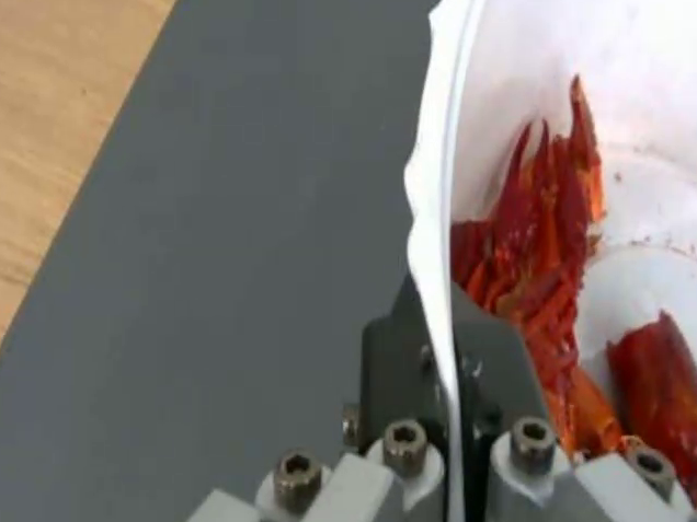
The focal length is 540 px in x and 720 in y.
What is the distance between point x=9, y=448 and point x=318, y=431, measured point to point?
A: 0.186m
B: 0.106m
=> B
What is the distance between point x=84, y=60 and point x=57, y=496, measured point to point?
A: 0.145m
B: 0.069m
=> A
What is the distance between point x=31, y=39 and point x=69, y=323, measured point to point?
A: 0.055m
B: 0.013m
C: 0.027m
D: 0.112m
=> D
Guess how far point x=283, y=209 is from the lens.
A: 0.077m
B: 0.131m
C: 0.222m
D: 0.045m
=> C
